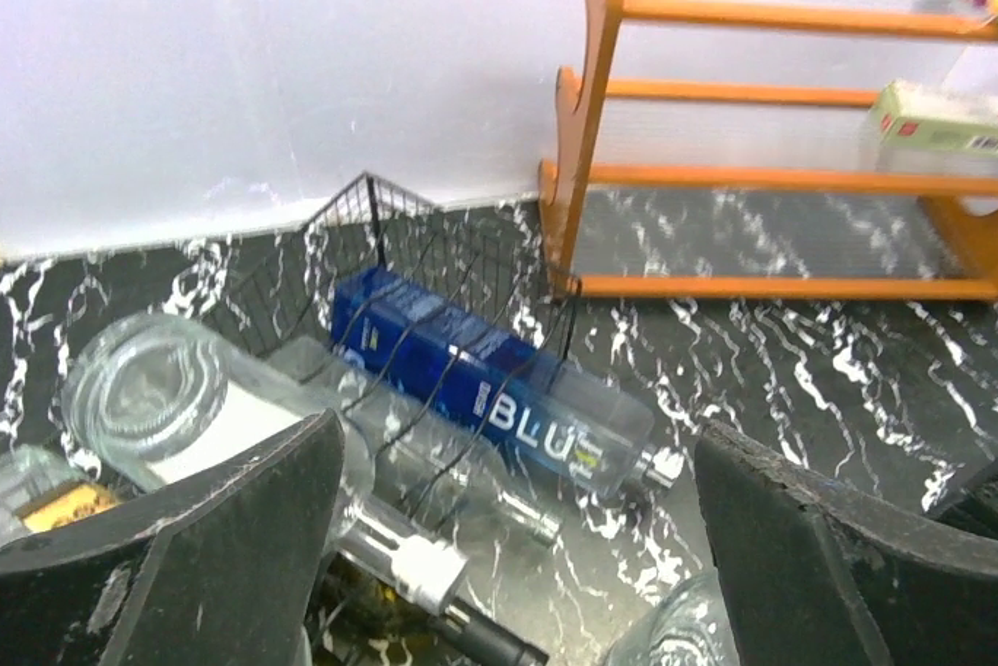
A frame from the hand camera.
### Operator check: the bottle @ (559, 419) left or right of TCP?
Right, that's it.

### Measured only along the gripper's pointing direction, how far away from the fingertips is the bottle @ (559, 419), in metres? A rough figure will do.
Approximately 0.18 metres.

